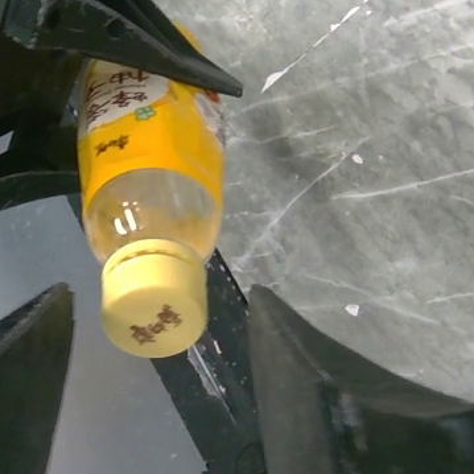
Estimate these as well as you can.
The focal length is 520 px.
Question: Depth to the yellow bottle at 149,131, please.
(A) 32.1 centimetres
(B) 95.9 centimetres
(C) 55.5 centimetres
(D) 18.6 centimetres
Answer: (D)

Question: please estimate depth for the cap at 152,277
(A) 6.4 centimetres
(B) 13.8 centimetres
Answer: (B)

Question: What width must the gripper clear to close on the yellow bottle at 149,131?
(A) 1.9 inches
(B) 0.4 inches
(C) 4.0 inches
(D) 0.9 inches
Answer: (A)

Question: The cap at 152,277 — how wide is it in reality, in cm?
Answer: 2.8 centimetres.

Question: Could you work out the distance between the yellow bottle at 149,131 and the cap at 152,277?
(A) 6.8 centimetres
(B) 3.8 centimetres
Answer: (A)

